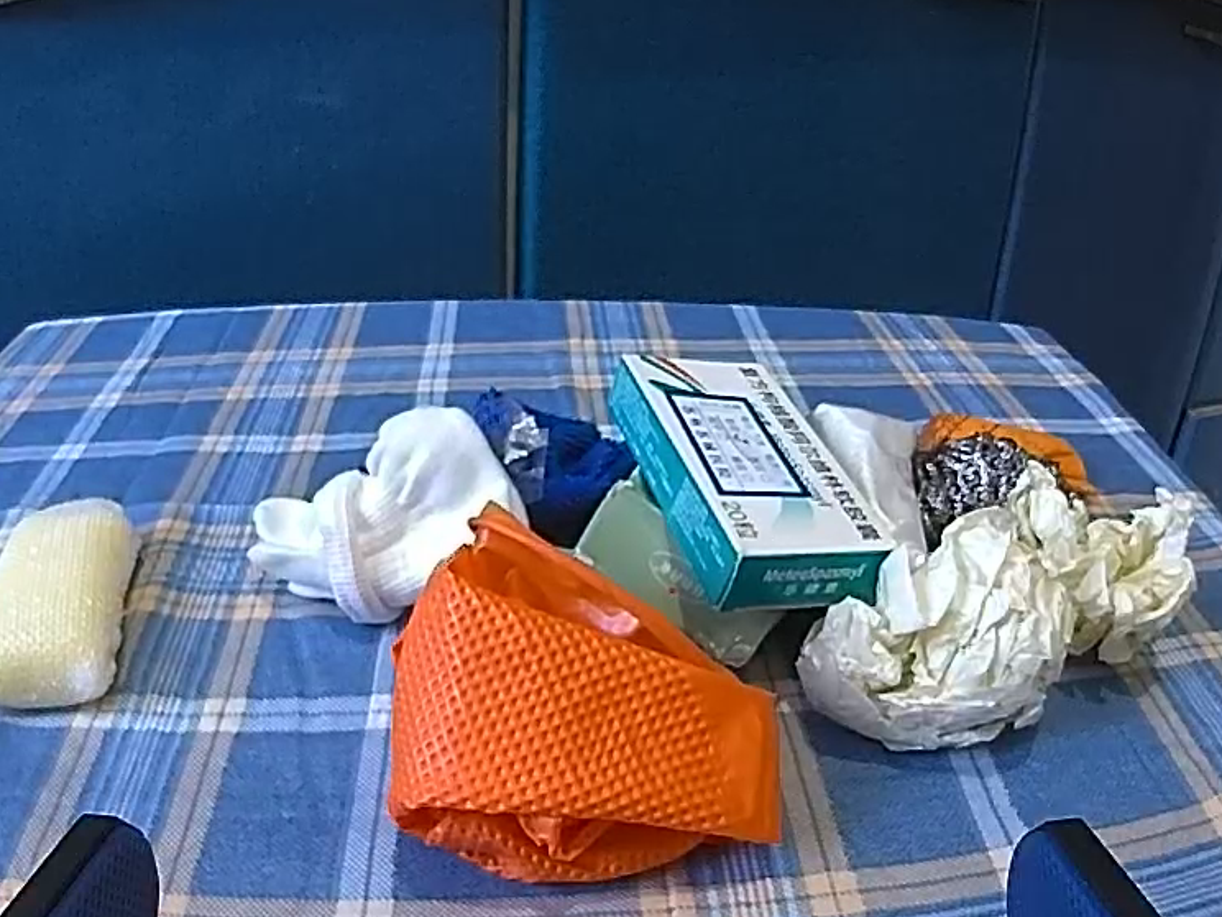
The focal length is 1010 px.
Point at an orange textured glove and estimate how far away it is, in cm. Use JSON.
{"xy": [564, 738], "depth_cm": 20.3}
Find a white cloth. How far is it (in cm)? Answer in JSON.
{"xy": [372, 538], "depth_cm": 28.5}
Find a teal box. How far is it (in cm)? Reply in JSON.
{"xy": [746, 485], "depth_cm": 25.9}
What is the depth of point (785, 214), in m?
0.77
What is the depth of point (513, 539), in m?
0.22
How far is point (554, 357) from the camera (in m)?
0.46
